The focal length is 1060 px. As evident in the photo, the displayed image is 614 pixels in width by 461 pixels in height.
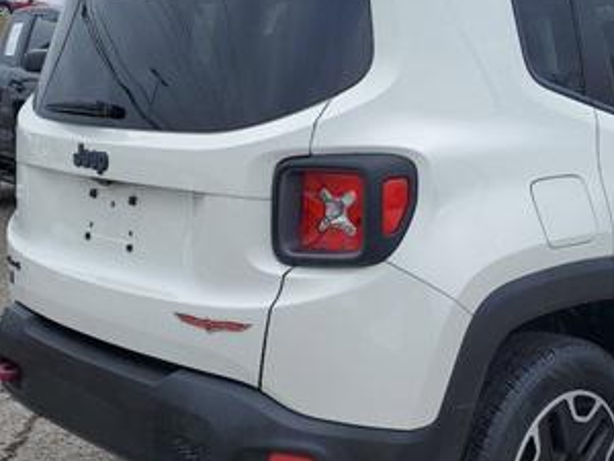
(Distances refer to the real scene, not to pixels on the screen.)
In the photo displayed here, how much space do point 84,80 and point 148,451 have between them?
1101mm

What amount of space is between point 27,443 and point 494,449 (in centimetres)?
235

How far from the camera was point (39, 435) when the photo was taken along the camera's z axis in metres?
4.40

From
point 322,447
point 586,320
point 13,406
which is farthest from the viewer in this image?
point 13,406

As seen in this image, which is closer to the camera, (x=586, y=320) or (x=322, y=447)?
(x=322, y=447)

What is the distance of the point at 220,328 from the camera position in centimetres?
256

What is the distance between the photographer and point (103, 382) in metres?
2.84

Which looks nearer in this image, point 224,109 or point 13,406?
point 224,109

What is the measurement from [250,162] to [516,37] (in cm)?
79

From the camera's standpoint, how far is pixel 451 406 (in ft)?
8.12

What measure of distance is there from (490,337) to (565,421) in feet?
1.51

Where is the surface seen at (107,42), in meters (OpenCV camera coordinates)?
(-0.56, -0.53, 3.12)

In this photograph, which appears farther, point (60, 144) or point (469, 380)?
point (60, 144)

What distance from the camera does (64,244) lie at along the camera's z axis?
3.16m

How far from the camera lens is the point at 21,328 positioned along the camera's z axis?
3.26 metres

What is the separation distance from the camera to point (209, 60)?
2733mm

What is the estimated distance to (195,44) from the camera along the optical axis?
9.14 ft

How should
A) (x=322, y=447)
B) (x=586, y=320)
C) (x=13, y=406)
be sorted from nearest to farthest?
(x=322, y=447), (x=586, y=320), (x=13, y=406)

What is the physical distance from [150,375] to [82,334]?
40 centimetres

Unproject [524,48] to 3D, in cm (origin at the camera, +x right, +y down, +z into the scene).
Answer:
(57, -48, 276)

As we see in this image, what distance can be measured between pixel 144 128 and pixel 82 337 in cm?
65

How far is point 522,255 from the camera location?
8.43ft

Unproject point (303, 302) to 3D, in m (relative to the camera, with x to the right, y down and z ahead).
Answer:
(-0.01, 0.16, 2.43)
